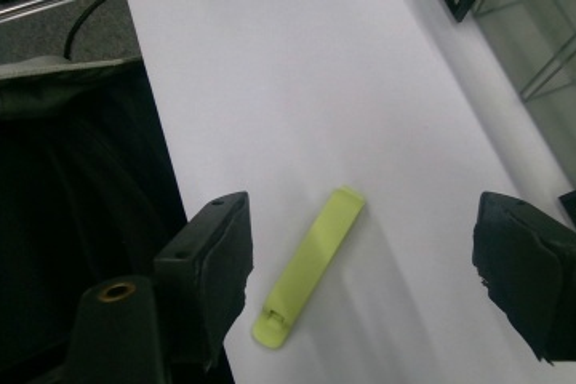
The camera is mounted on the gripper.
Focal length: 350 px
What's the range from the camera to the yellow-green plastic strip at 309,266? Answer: Close to 12.9 centimeters.
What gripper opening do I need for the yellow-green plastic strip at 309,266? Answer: Best guess: 1.3 centimeters.
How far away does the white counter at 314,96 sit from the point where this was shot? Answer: The camera is 15.9 centimeters from the white counter at 314,96.
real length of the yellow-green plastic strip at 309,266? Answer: I make the yellow-green plastic strip at 309,266 about 6.8 centimeters.
